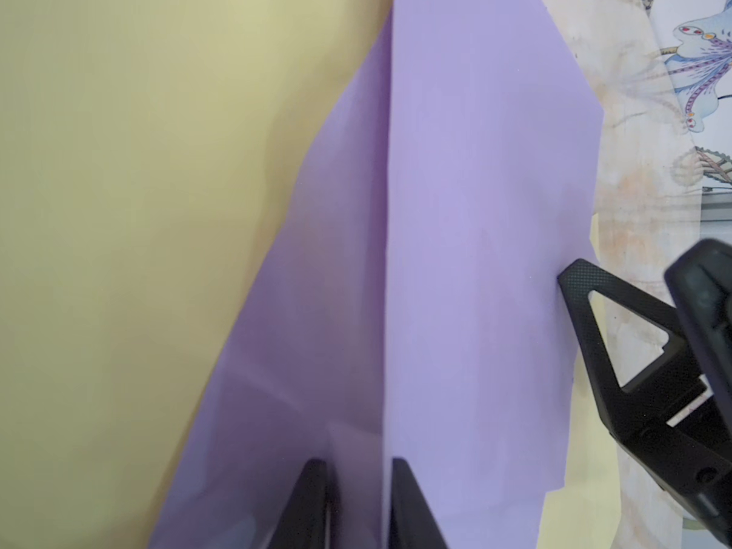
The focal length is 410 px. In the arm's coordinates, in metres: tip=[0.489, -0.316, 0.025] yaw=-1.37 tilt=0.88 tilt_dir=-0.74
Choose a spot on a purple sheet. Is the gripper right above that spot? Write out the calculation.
Purple sheet: at (402, 346)
Going straight down, the gripper lands at: (359, 483)
Error right in the image ≈ 0.023 m
Error up in the image ≈ 0.026 m
Image right, in the arm's axes = (cos(yaw), sin(yaw)) = (cos(-1.37), sin(-1.37)) = (0.199, -0.980)
Image up, in the arm's axes = (-sin(yaw), cos(yaw)) = (0.980, 0.199)
Move = error right · image right + error up · image up = 0.023 · (0.199, -0.980) + 0.026 · (0.980, 0.199) = (0.030, -0.017) m
New position = tip + move = (0.489, -0.316) + (0.030, -0.017) = (0.519, -0.333) m
Distance to move = √(0.030² + (-0.017)²) = 0.034 m
Lined up (within 0.02 m)? 0.034 ≥ 0.02, so no
